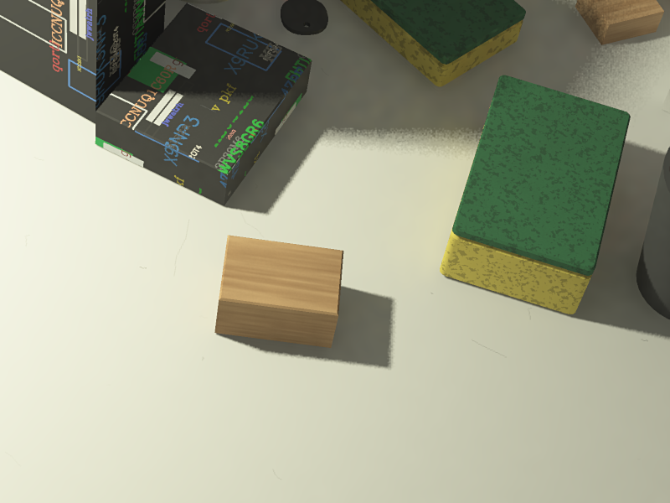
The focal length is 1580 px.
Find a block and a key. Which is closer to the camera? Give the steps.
Block: pixel (280, 292), depth ≈ 73.9 cm
Key: pixel (304, 17), depth ≈ 88.5 cm
Depths: 73.9 < 88.5
Closer: block
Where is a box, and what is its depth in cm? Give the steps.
Position in the image: (203, 103)
Edge pixels: (132, 67), (274, 135)
Size in the image = √((274 - 132)² + (135 - 67)²) = 157 px
True size ≈ 8.1 cm
Depth = focal length × true size / size in the image = 1580 × 8.1 / 157 = 81.5 cm
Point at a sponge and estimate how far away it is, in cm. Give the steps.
Position in the image: (537, 195)
Edge pixels: (469, 173), (607, 216)
Size in the image = √((607 - 469)² + (216 - 173)²) = 145 px
True size ≈ 7.1 cm
Depth = focal length × true size / size in the image = 1580 × 7.1 / 145 = 77.4 cm
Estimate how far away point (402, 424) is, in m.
0.739
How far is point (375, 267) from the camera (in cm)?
79.1
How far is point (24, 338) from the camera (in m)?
0.740
